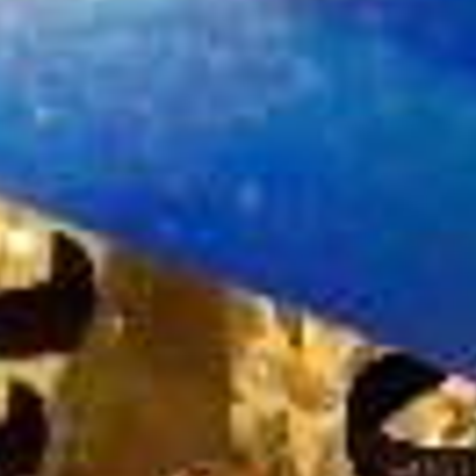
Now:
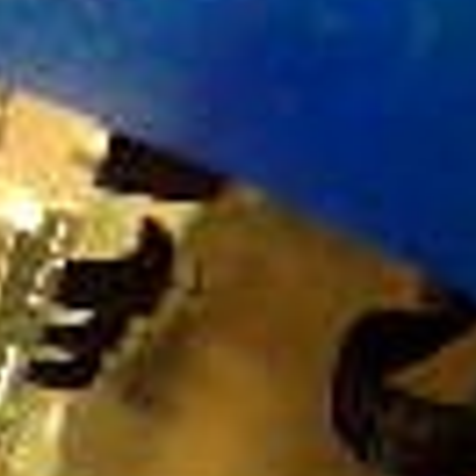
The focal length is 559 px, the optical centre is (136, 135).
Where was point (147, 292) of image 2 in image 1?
[27, 456]
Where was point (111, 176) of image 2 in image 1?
out of view
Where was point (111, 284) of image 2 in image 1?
out of view
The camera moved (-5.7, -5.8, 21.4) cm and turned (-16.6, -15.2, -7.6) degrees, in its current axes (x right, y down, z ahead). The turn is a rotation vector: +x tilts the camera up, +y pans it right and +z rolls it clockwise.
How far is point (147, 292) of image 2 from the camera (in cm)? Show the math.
Same point in image 1: (27, 456)
Lens distortion: too large to triangulate
Estimated depth ≈ 434.2 cm
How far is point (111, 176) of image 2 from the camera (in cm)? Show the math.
Same point in image 1: out of view, so can't triangulate
Estimated depth ≈ 318.6 cm
